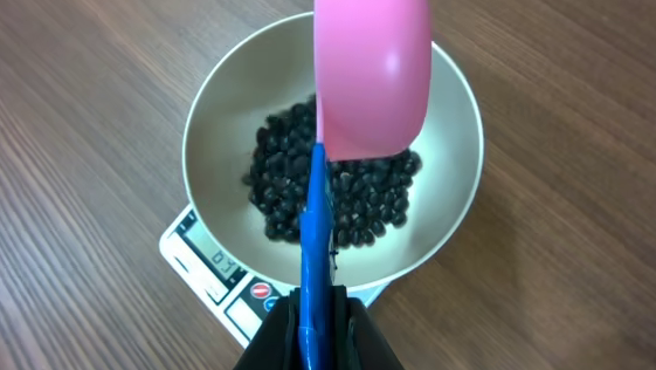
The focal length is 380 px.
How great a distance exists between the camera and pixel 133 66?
36.2cm

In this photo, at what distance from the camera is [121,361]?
0.29 meters

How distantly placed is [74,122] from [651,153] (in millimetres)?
494

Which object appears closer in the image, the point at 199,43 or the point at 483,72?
the point at 483,72

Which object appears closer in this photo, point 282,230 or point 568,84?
point 282,230

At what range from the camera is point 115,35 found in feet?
1.23

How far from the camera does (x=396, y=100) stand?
11.9cm

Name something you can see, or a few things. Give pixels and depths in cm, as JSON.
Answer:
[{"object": "pink scoop", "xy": [372, 61], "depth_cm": 11.4}]

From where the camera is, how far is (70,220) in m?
0.33

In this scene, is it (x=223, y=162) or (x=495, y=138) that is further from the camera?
(x=495, y=138)

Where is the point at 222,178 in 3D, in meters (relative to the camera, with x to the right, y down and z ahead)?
(-0.068, -0.004, 0.245)

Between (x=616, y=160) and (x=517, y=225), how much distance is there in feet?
0.30

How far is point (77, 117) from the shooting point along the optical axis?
0.35 metres

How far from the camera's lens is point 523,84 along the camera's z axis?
1.033 feet

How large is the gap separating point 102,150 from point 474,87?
33.5 cm

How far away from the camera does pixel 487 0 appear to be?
1.113 ft

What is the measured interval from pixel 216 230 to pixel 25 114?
0.29m

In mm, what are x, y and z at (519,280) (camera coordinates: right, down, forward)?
(139, 69, 277)
